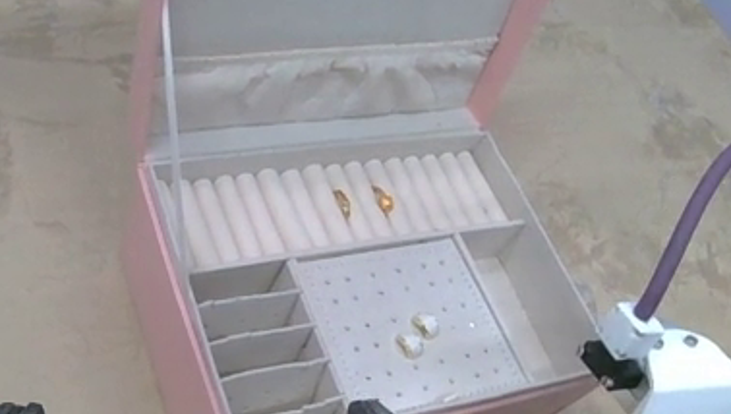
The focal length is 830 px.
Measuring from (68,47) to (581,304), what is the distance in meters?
0.374

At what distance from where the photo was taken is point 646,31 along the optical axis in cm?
84.5

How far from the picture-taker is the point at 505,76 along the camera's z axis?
52.8cm

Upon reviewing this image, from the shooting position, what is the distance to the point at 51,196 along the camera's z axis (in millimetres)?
490

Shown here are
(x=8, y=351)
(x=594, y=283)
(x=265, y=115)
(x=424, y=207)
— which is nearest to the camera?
(x=8, y=351)

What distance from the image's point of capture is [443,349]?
0.443 m

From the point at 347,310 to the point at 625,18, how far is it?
53.5 cm

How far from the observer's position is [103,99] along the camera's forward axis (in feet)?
1.802

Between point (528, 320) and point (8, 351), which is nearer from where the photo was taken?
point (8, 351)

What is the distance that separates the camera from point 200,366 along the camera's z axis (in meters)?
0.377

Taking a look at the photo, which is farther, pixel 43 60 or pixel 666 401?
pixel 43 60

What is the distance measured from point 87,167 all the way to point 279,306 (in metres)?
0.177

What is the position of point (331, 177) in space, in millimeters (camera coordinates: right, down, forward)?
(-22, -17, 494)

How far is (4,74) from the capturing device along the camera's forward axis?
531 millimetres

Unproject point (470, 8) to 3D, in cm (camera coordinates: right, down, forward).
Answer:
(5.7, -11.1, 49.5)

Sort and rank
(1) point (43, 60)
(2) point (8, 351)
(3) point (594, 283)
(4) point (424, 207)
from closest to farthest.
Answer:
(2) point (8, 351)
(4) point (424, 207)
(1) point (43, 60)
(3) point (594, 283)

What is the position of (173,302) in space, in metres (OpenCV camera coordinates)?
(-0.096, 0.047, 0.401)

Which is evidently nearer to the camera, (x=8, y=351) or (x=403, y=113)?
(x=8, y=351)

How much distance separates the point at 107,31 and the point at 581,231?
37.7 centimetres

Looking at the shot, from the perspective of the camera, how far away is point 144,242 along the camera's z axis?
0.432 m

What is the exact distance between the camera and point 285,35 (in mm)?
443

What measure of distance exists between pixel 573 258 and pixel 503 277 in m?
0.115

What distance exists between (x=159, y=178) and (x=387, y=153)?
0.481 ft
